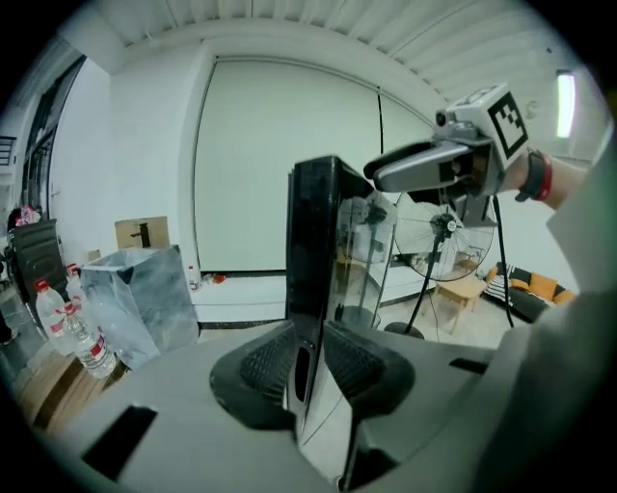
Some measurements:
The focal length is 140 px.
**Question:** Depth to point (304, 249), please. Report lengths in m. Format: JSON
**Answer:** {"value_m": 0.106}

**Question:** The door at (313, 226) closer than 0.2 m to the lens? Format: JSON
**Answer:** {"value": true}

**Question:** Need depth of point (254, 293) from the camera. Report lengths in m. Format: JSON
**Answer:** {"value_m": 1.150}

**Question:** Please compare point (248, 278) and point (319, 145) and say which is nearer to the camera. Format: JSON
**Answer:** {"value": "point (319, 145)"}

